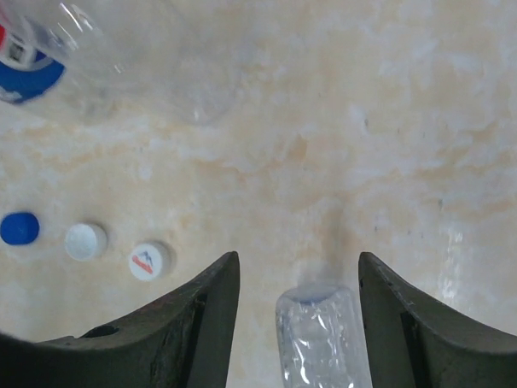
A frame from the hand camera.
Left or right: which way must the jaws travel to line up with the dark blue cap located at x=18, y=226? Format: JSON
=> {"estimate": "left"}
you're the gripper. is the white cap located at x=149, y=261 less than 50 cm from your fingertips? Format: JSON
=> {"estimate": true}
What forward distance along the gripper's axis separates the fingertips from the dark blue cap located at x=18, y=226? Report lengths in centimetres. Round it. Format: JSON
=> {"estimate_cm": 12}
